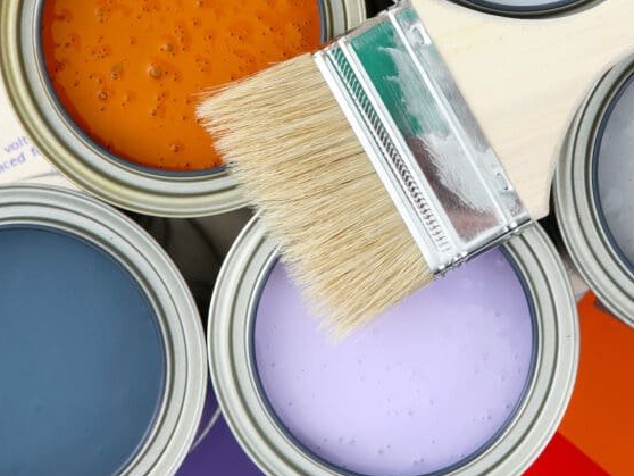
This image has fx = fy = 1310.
Q: What depth does the camera see the open paint can at pixel (397, 382) at? Answer in a sentence.
A: Along the camera's viewing axis, the open paint can at pixel (397, 382) is 38.7 cm out.
Q: Taking depth into account, what's the distance between the paint brush at pixel (474, 103) and the open paint can at pixel (397, 382)? Answer in a sentence.
A: Measured point to point, the paint brush at pixel (474, 103) and the open paint can at pixel (397, 382) are 8.8 cm apart.
Q: The spot at (284, 222) and the orange paint can at pixel (161, 16): distance? Answer in a sentence.
A: The distance from the spot at (284, 222) to the orange paint can at pixel (161, 16) is 7.5 cm.
Q: distance from camera to the orange paint can at pixel (161, 16)? Answer in a sentence.
A: The camera is separated from the orange paint can at pixel (161, 16) by 38.7 cm.
Q: Distance from the spot at (160, 292) to the spot at (48, 307)? Answer in a sentence.
A: The Euclidean distance from the spot at (48, 307) to the spot at (160, 292) measures 3.5 cm.
